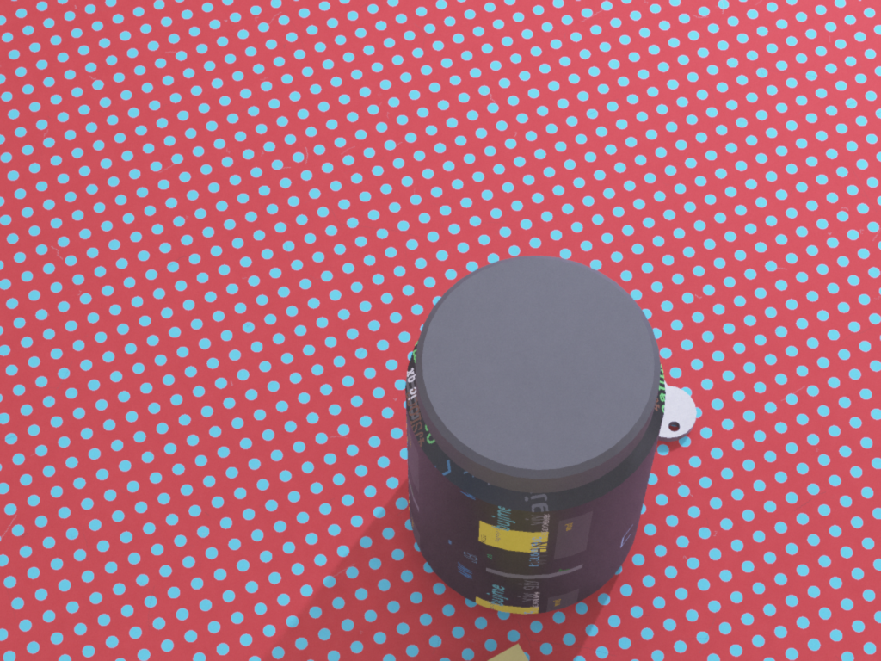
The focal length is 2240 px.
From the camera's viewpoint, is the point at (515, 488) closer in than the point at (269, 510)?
yes
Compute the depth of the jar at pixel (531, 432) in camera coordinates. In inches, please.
25.1 inches from the camera.
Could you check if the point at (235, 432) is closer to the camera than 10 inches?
no
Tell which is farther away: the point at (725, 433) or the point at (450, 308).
It would be the point at (725, 433).
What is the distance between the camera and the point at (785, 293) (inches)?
Depth: 31.1 inches.
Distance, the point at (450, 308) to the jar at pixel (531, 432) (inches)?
Estimated: 1.8 inches.
